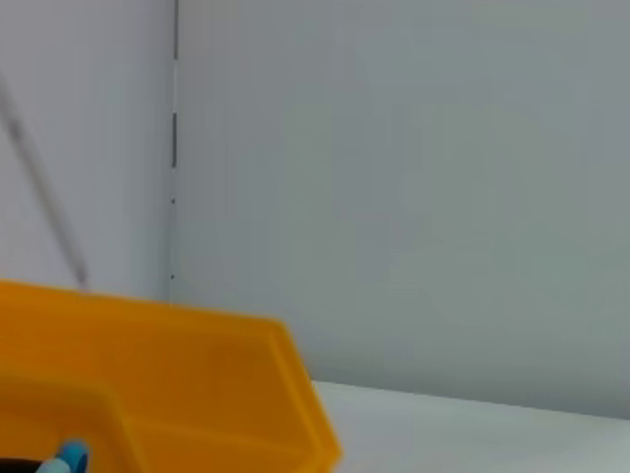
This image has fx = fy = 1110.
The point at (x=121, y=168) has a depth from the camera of 82.0 centimeters.
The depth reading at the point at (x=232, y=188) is 89.9 centimeters.
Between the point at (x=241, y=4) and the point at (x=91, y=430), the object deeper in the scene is the point at (x=241, y=4).
